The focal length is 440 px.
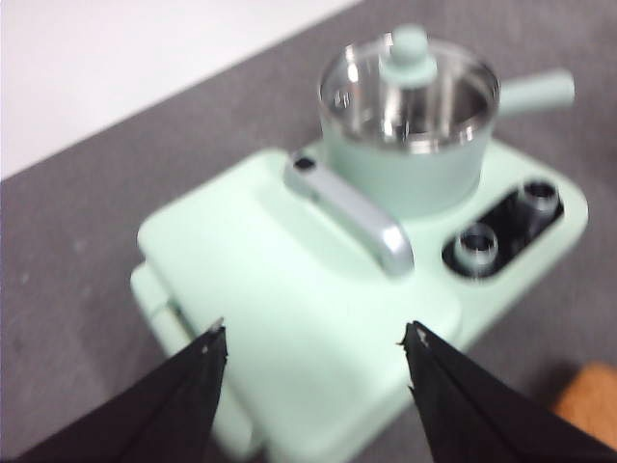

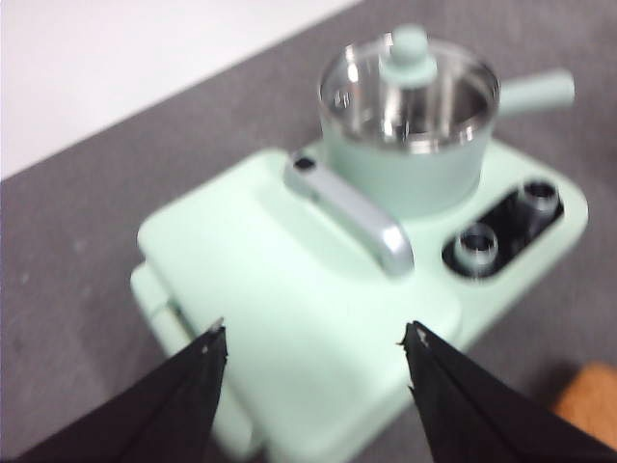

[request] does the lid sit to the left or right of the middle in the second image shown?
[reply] right
